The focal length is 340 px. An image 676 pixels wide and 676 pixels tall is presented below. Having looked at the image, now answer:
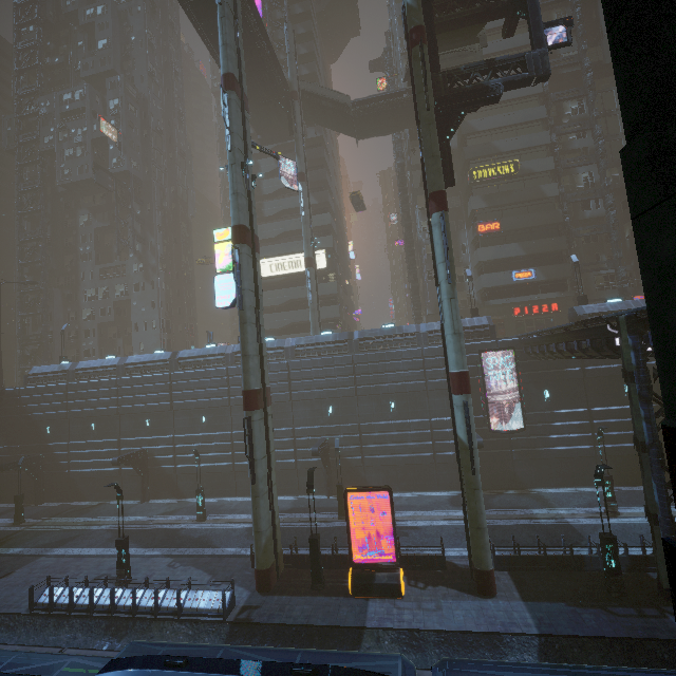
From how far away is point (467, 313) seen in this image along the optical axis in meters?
40.4

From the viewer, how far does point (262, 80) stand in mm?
35125

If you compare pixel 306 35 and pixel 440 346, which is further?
pixel 306 35

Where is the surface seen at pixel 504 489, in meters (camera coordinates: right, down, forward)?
(13.31, 12.13, 27.05)

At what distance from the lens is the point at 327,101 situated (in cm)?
3725

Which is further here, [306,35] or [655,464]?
[306,35]

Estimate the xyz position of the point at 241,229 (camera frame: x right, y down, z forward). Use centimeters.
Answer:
(-529, -593, 1852)

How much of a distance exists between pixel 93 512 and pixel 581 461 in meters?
41.6

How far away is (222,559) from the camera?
20609mm

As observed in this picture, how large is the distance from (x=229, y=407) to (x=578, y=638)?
2748cm

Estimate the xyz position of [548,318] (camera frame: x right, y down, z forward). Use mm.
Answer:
(24373, -2260, 39094)

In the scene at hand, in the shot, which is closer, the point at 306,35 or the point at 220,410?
the point at 220,410

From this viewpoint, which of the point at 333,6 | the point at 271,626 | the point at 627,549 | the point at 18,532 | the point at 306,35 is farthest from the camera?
the point at 333,6

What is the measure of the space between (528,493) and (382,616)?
1679 cm

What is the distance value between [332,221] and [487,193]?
18692 millimetres

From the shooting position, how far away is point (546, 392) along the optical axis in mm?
26875

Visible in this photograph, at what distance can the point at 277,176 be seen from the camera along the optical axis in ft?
152

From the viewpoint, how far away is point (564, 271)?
36.0m

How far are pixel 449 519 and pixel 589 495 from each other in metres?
10.8

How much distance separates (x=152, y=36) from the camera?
55.8 meters

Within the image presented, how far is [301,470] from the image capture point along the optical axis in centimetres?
3014

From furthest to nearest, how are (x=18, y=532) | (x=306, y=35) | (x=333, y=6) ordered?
1. (x=333, y=6)
2. (x=306, y=35)
3. (x=18, y=532)

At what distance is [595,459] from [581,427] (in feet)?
8.76
